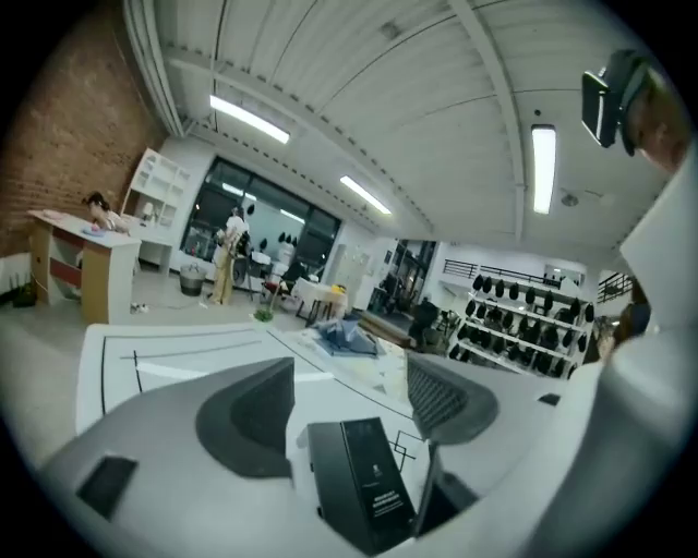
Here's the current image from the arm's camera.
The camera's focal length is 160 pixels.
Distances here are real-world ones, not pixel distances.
Report the point-to-point distance between point (402, 227) and point (436, 204).
Answer:
The segment joining point (402, 227) and point (436, 204) has a length of 161 centimeters.
How far back from the lens is point (275, 229)?
Answer:
From the lens, point (275, 229) is about 378 centimeters away.
Less than 500 centimeters from the camera: is that where point (266, 140) is?
Answer:
Yes
what is distance of point (322, 204) to the camera
Answer:
From the lens, point (322, 204) is about 402 centimeters away.
How far does the camera sit from point (402, 227)?
Answer:
In this image, the depth of point (402, 227) is roughly 438 centimeters.
Compute the depth of point (436, 204) in camera coordinates.
Answer:
Relative to the camera, point (436, 204) sits at a depth of 278 centimeters.
Along the viewing direction, how far away is point (309, 168)?
Answer:
The scene depth at point (309, 168) is 300 centimeters.
